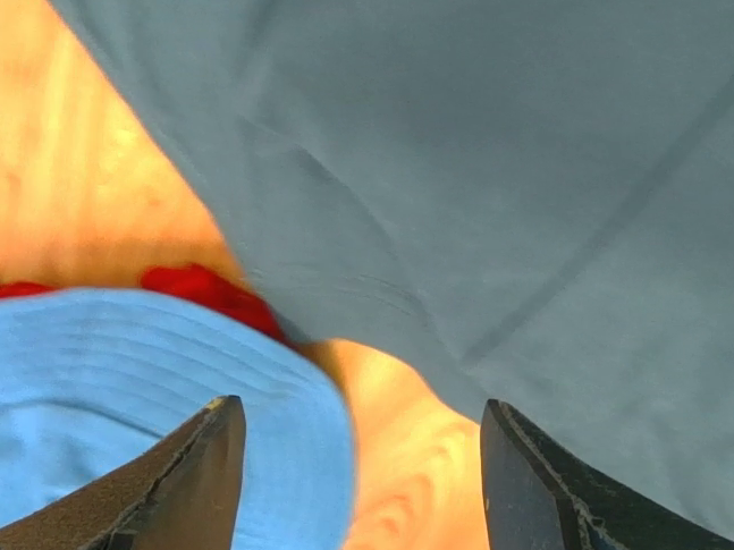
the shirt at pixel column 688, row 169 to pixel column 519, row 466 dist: 0.137 m
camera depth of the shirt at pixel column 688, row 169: 0.215 m
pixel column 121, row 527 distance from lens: 0.080 m
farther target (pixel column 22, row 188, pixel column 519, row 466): Pixel column 22, row 188
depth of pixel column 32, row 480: 0.277 m
